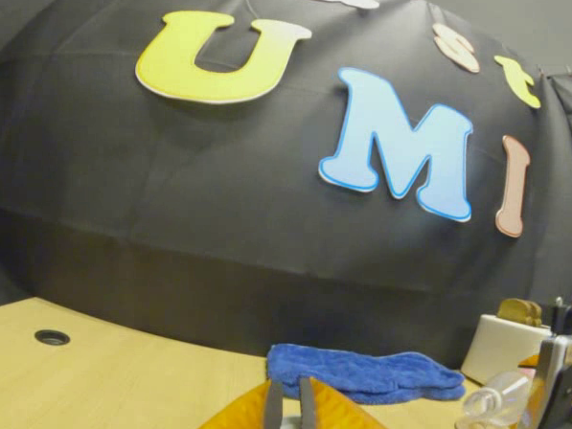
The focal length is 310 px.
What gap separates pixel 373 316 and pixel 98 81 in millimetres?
812

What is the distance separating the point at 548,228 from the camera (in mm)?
693

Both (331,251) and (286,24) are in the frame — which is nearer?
(331,251)

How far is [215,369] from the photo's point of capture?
1.376 feet

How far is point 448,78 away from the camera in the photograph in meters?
0.71

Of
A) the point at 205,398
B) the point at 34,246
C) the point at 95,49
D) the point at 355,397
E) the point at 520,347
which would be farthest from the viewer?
the point at 95,49

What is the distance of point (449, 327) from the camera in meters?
0.60

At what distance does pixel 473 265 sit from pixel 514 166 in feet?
1.27

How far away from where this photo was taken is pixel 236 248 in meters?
0.54

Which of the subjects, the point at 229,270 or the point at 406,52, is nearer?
the point at 229,270

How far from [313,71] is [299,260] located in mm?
476

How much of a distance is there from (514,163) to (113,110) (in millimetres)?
1035

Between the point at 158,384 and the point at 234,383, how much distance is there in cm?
11.8

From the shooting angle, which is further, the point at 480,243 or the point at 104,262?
the point at 480,243

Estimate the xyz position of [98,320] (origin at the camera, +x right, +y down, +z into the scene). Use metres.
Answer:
(-0.366, 0.220, 0.477)

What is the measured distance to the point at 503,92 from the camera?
0.76 meters

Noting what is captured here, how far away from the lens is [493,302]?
63.2 cm

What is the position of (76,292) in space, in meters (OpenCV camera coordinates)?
(-0.410, 0.158, 0.475)

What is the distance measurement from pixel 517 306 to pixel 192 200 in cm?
70.5

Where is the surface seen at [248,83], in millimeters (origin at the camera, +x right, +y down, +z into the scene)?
(-74, -301, 562)

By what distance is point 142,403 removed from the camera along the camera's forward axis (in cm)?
25.5

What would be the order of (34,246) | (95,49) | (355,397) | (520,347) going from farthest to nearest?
(95,49) > (34,246) > (520,347) > (355,397)

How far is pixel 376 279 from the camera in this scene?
577 millimetres
